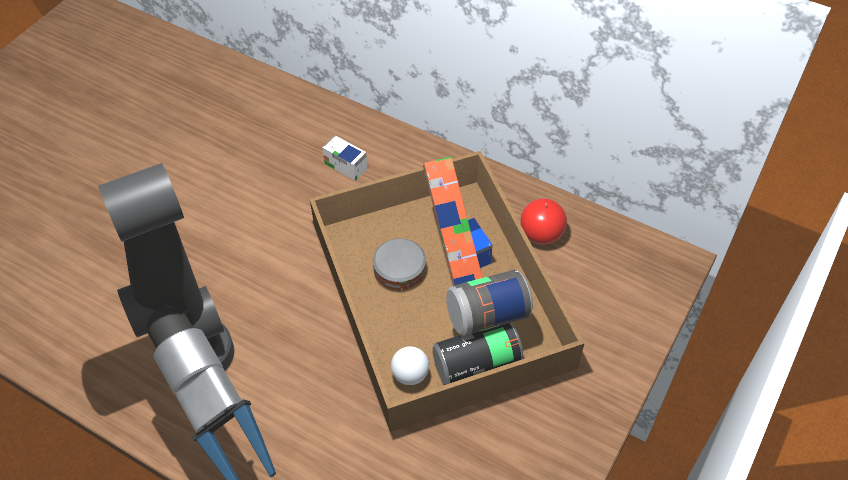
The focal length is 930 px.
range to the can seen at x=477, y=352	1.34 meters
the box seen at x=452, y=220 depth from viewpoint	1.42 meters
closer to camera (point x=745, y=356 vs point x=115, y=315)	point x=115, y=315
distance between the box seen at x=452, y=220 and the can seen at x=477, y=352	0.21 meters
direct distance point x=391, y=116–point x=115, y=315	0.64 meters
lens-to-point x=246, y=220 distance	1.58 meters
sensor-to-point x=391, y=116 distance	1.78 meters
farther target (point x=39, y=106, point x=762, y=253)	point x=762, y=253
